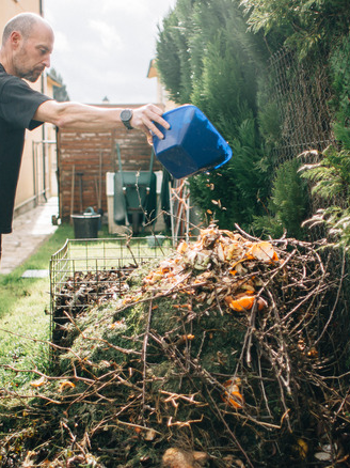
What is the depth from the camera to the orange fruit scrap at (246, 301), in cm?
236.3
